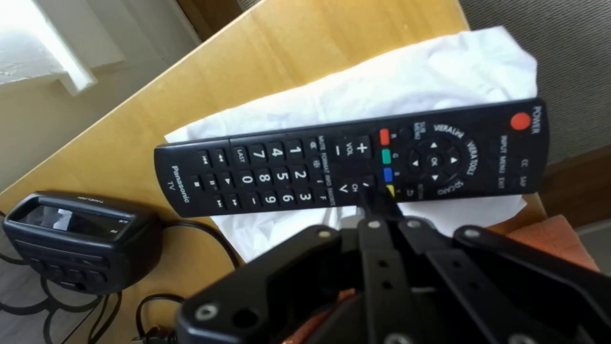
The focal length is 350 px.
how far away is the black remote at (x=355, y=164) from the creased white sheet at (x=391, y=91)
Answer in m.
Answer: About 0.043 metres.
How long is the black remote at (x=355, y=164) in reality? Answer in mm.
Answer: About 214 millimetres.
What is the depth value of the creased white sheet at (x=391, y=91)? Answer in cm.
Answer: About 18.6 centimetres.
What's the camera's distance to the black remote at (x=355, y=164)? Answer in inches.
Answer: About 7.4 inches.
